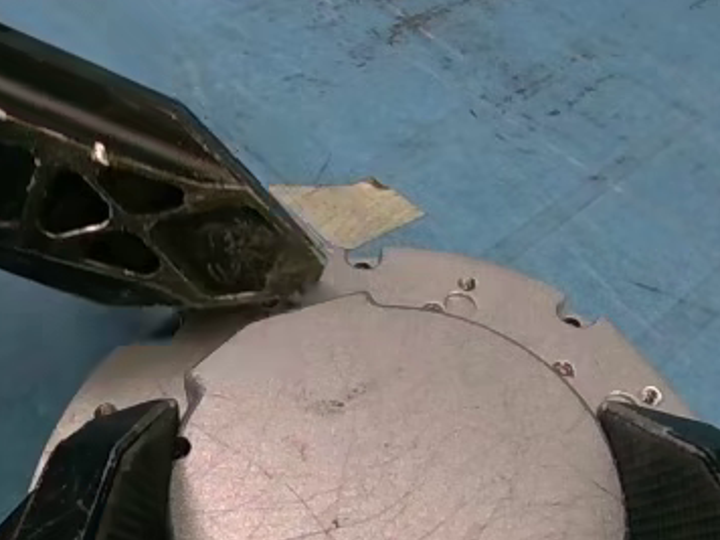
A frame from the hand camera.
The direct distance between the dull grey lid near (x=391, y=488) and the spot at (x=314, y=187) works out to 12 centimeters.
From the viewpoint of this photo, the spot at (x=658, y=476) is 9 centimeters away.
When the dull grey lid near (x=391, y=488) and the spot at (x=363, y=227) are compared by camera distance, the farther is the spot at (x=363, y=227).
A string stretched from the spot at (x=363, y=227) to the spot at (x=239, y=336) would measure 9 centimeters.
